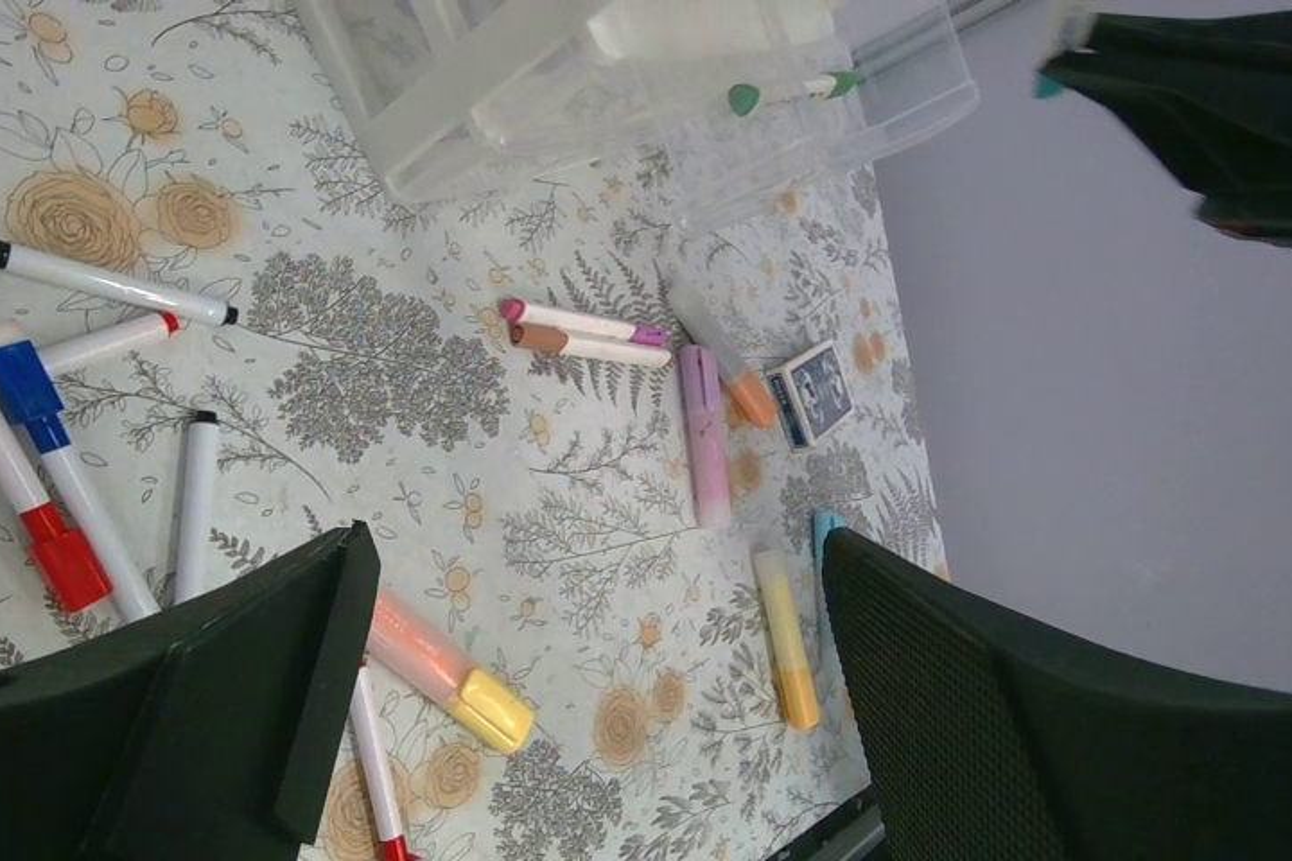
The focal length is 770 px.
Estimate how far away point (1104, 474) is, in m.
0.742
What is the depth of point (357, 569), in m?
0.138
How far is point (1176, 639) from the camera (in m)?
0.707
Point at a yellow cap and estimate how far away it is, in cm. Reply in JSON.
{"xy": [487, 709], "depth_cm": 32.7}
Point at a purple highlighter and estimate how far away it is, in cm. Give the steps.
Position in the image: (698, 366)
Edge pixels: (697, 346), (716, 528)
Span in pixels = sqrt((716 - 697)**2 + (528 - 346)**2) = 183 px
Real span ~ 11.6 cm
Distance from the camera = focal length * real span / span in pixels = 770 * 11.6 / 183 = 48.8 cm
